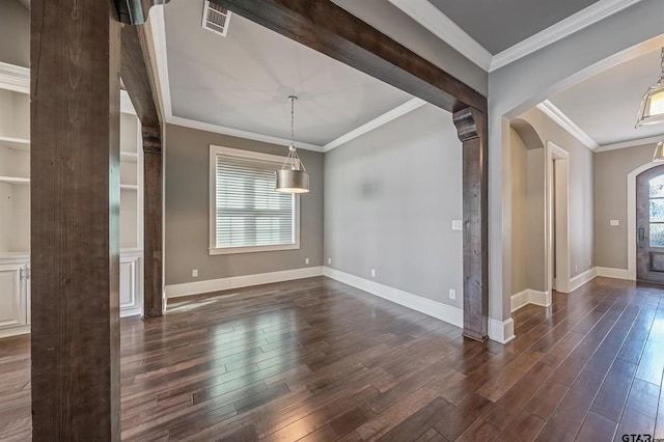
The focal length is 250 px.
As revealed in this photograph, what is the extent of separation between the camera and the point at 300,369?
2111 mm

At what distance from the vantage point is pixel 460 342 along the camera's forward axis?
2.56 metres

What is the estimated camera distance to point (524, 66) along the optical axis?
236cm

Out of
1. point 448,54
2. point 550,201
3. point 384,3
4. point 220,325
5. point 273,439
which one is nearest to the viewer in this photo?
point 273,439

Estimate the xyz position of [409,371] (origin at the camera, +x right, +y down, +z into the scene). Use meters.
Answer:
(0.64, 1.25, 2.09)

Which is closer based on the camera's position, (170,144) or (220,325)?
(220,325)

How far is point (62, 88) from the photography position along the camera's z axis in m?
0.83

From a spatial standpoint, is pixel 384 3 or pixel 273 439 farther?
pixel 384 3

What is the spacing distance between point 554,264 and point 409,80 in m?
4.42

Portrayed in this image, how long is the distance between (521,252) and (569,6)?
2.95m

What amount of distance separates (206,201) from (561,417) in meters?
4.80

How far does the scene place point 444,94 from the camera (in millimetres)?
2244

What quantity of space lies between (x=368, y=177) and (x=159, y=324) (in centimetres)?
359

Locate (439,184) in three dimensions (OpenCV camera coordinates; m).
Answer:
(1.37, -0.47, 3.22)

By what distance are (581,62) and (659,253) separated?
17.4 feet

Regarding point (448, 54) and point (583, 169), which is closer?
point (448, 54)

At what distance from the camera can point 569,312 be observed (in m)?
3.36

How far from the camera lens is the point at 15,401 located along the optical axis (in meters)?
1.75

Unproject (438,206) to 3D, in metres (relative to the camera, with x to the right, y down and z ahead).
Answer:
(1.37, -0.18, 3.24)

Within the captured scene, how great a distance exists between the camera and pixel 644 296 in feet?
13.0

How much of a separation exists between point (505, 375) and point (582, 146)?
523cm

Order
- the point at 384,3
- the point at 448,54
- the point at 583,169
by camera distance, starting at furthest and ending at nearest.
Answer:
the point at 583,169 → the point at 448,54 → the point at 384,3

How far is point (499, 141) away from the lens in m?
2.55
